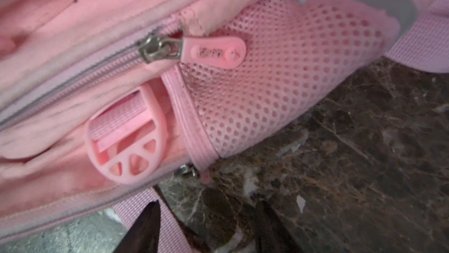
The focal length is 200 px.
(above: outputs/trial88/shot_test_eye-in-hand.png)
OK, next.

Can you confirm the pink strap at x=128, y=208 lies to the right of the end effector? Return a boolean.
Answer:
False
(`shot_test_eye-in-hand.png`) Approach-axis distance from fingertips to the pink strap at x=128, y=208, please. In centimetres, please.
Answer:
Approx. 1.8 cm
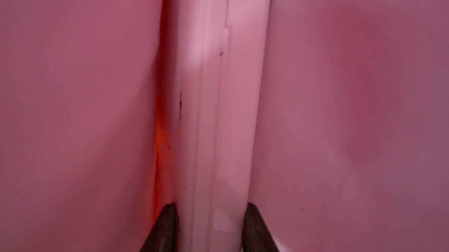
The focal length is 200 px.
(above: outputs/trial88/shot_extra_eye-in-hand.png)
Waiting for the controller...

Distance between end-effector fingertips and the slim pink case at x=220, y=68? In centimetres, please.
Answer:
Approx. 6.5 cm
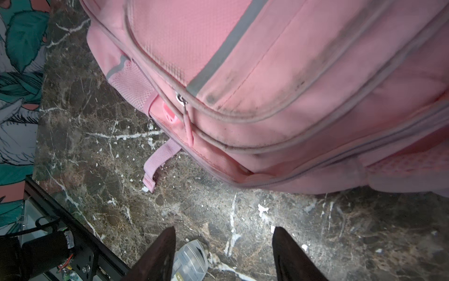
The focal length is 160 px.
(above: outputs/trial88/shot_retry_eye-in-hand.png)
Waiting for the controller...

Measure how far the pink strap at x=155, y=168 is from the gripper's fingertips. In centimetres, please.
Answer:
Approx. 15.5 cm
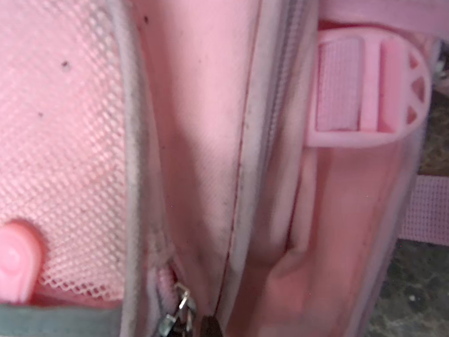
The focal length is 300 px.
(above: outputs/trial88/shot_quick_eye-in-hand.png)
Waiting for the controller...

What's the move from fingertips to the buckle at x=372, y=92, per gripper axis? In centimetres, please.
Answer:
Right: 4.9 cm, up: 6.8 cm, forward: 1.5 cm
